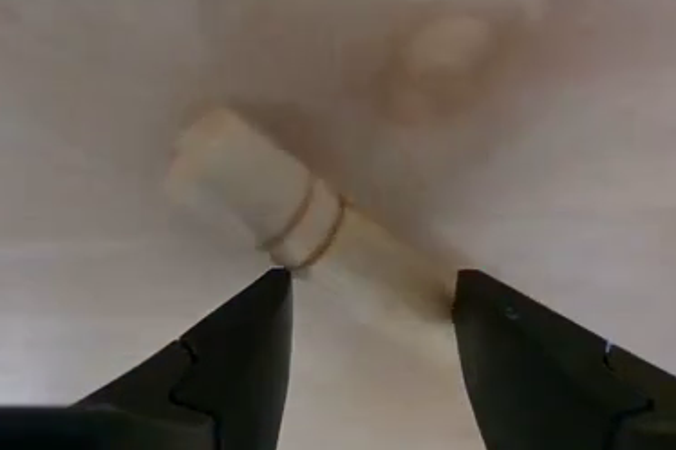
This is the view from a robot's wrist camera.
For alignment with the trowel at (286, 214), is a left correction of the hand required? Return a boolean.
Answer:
True
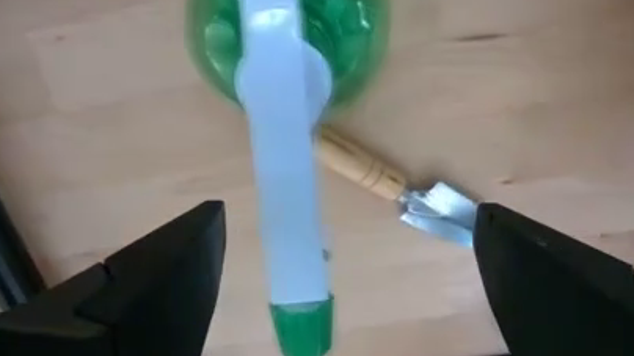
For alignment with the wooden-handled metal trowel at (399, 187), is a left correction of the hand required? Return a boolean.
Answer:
False
